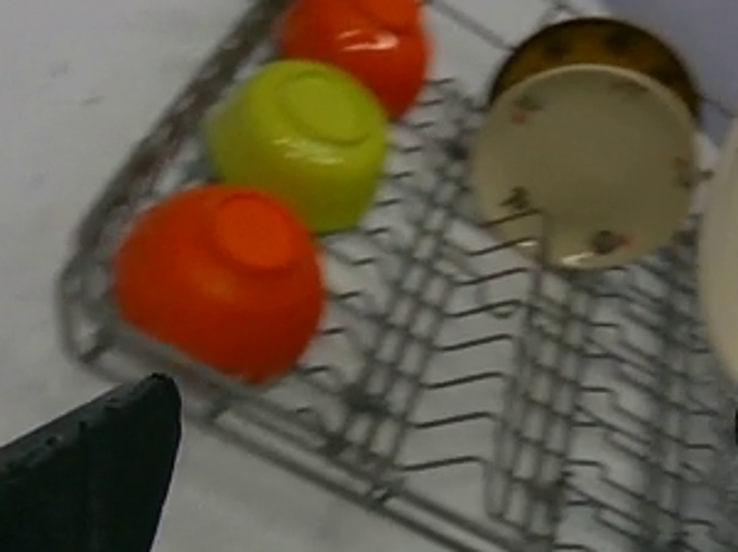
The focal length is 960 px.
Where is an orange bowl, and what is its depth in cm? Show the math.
Location: (219, 278)
Edge pixels: (136, 226), (318, 323)
Size in pixels = √((318 - 136)² + (323 - 226)²) = 206 px
Physical size ≈ 10.1 cm
Depth = focal length × physical size / size in pixels = 960 × 10.1 / 206 = 47.1 cm
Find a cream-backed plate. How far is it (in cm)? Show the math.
Location: (584, 148)
Edge pixels: (471, 166), (695, 166)
Size in pixels = 695 - 471 = 224 px
Physical size ≈ 14.6 cm
Depth = focal length × physical size / size in pixels = 960 × 14.6 / 224 = 62.6 cm
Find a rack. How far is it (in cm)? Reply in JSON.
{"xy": [523, 410], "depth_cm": 58.2}
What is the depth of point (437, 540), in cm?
50.2
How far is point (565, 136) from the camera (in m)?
0.629
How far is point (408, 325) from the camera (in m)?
0.570
